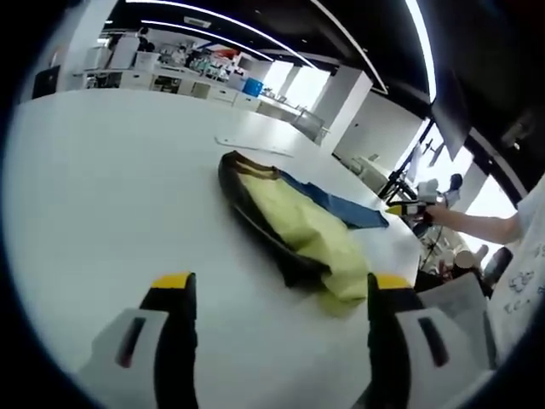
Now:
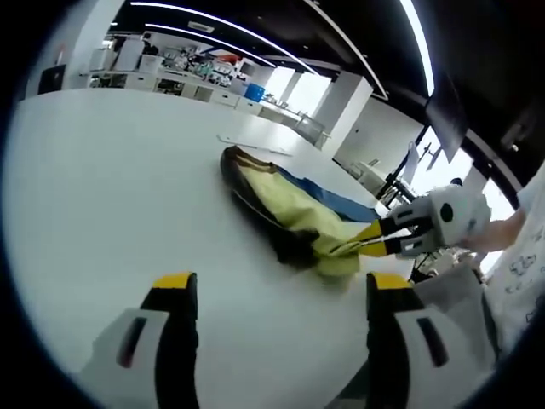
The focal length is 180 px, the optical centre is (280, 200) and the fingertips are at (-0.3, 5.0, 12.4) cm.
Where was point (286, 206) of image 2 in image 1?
[291, 223]
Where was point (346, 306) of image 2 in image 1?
[352, 326]
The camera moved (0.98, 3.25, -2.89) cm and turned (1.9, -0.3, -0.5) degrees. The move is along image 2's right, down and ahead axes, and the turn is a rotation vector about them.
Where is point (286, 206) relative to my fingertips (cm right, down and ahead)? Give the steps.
Match in image 1: (291, 223)
Lens distortion: small
With the camera's turn undone = (291, 223) rotated by (-1.9, 0.3, 0.5) degrees = (292, 229)
Shift in y = 229 - 206 = 23 px
Pixels from centre = 229 - 200 = 29 px
Depth = (focal length · move down - pixels from centre · move ahead) / shift = (180 · 3.25 - 29 · (-2.89)) / 23 = (585 - (-83.81)) / 23 = 668.81 / 23 = 29.1 cm
Right of the camera = (x - centre x) · depth / focal length = (286 - 280) · 29.1 / 180 = 1.0 cm
Down from the camera = (y - centre y) · depth / focal length = (206 - 200) · 29.1 / 180 = 1.0 cm
Offset = (right, down, depth) - fingertips = (1.0, 1.0, 29.1) - (-0.3, 5.0, 12.4) = (1.3, -4.0, 16.7) cm
Would the fingertips close on that exact spot? no
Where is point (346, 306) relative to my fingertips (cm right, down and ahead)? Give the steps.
Match in image 1: (352, 326)
Lens distortion: too large to triangulate
Depth ≈ 21.5 cm
Right of the camera ≈ 9.5 cm
Down from the camera ≈ 15.3 cm
Offset = (right, down, depth) - fingertips = (9.5, 15.3, 21.5) - (-0.3, 5.0, 12.4) = (9.8, 10.3, 9.1) cm
Would the fingertips close on that exact spot? no
